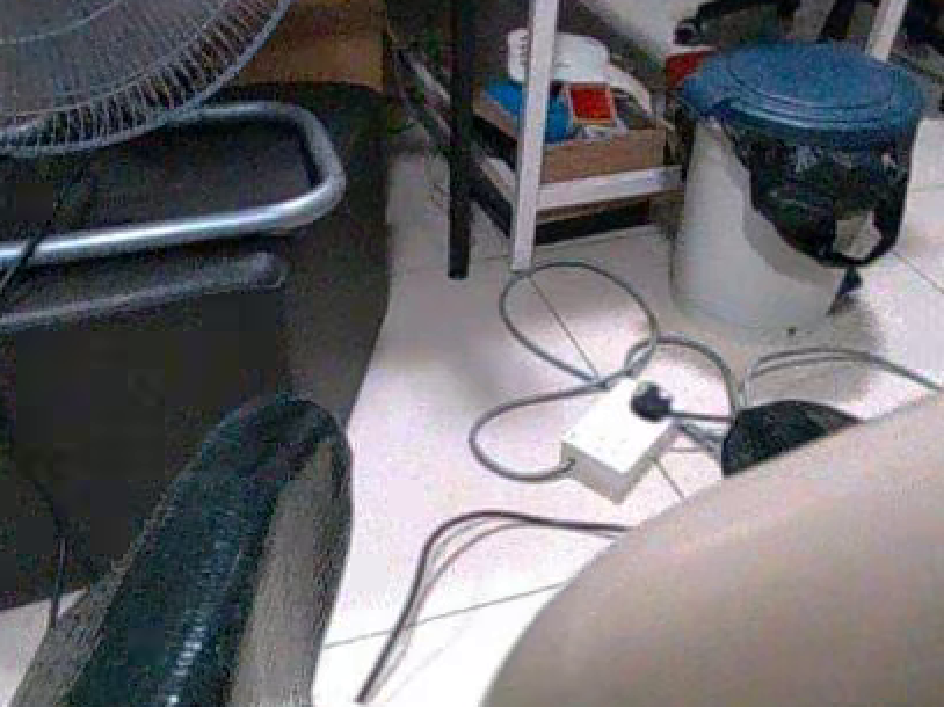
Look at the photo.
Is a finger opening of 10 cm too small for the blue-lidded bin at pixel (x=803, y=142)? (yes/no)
Yes

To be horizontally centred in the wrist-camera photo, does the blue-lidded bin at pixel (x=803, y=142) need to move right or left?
left

